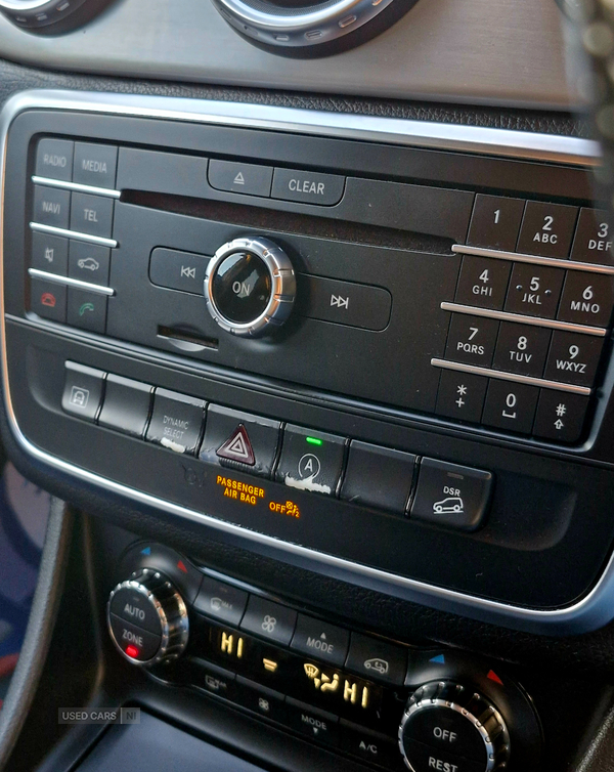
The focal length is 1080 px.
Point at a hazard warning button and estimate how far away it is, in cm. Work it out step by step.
Location: (239, 440)
Edges: (206, 429), (275, 453)
Size in pixels = √((275 - 206)² + (453 - 429)²) = 73 px
True size ≈ 2.7 cm
Distance from the camera = focal length · true size / size in pixels = 1080 · 2.7 / 73 = 39.9 cm
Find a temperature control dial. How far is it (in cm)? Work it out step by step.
Location: (147, 618)
Edges: (136, 571), (158, 661)
Size in pixels = √((158 - 136)² + (661 - 571)²) = 93 px
True size ≈ 3.8 cm
Distance from the camera = focal length · true size / size in pixels = 1080 · 3.8 / 93 = 44.1 cm
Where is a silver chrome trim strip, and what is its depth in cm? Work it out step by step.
Location: (524, 318)
Edges: (440, 306), (606, 333)
Size in pixels = √((606 - 440)² + (333 - 306)²) = 168 px
True size ≈ 5.4 cm
Distance from the camera = focal length · true size / size in pixels = 1080 · 5.4 / 168 = 34.7 cm
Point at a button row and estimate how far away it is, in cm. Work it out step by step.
Location: (280, 448)
Edges: (66, 390), (483, 507)
Size in pixels = √((483 - 66)² + (507 - 390)²) = 433 px
True size ≈ 15.7 cm
Distance from the camera = focal length · true size / size in pixels = 1080 · 15.7 / 433 = 39.2 cm
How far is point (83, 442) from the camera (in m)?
0.439
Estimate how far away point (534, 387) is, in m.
0.350
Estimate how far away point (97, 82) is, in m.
0.408
